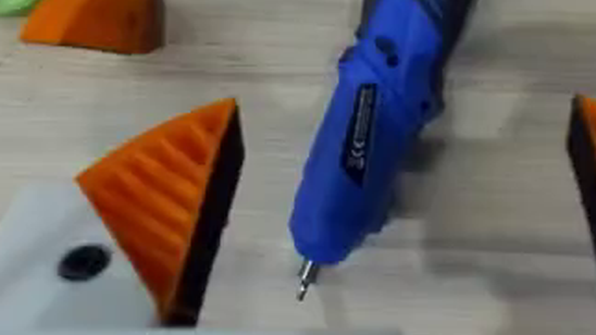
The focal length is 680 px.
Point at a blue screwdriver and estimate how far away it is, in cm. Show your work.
Position in the image: (417, 0)
Edge pixels: (338, 82), (436, 114)
Apparent span = √((436 − 338)² + (114 − 82)²) = 103 px
Actual span ≈ 5.4 cm
Depth = focal length × actual span / apparent span = 680 × 5.4 / 103 = 35.7 cm
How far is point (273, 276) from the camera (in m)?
0.381
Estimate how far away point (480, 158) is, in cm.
37.3
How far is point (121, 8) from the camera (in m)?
0.348
